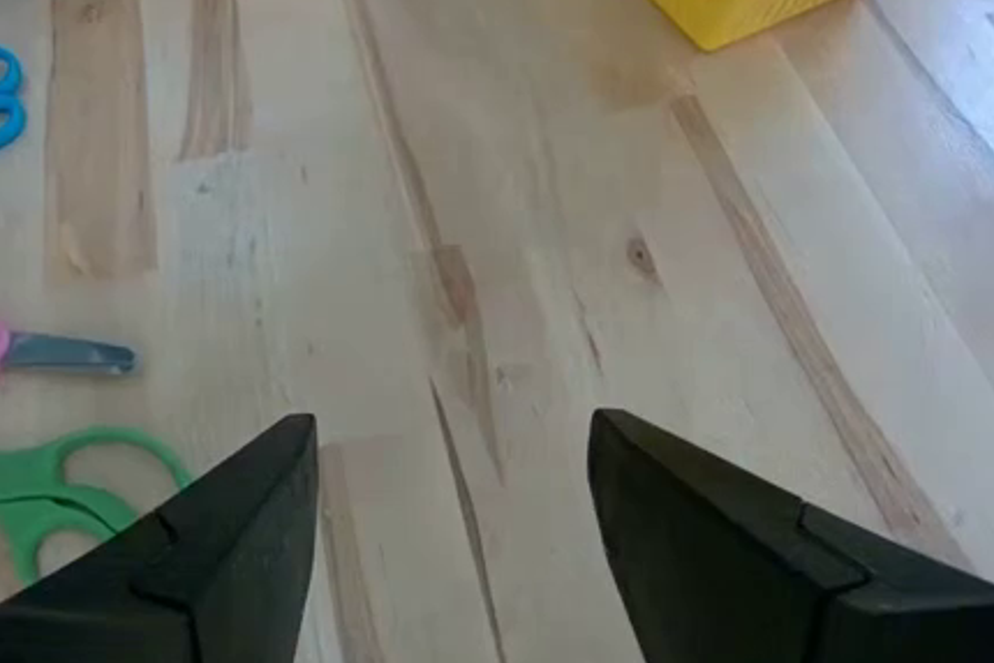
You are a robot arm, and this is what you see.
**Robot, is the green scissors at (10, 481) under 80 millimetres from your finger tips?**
No

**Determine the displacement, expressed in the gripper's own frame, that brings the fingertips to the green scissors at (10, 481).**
Left by 134 millimetres, down by 75 millimetres, forward by 109 millimetres

